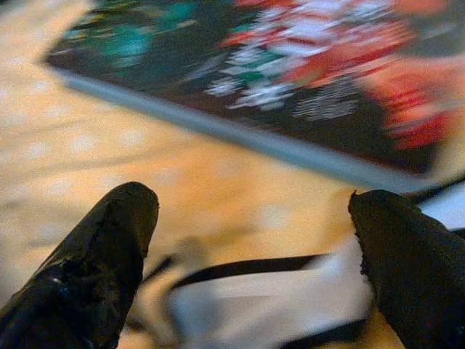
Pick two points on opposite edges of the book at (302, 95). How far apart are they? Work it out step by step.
True size ≈ 16.4 cm
Opposite edges: (100, 95), (453, 95)
Apparent size = 453 − 100 = 353 px
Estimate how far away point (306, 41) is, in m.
0.13
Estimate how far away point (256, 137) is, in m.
0.12
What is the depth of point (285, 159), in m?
0.13
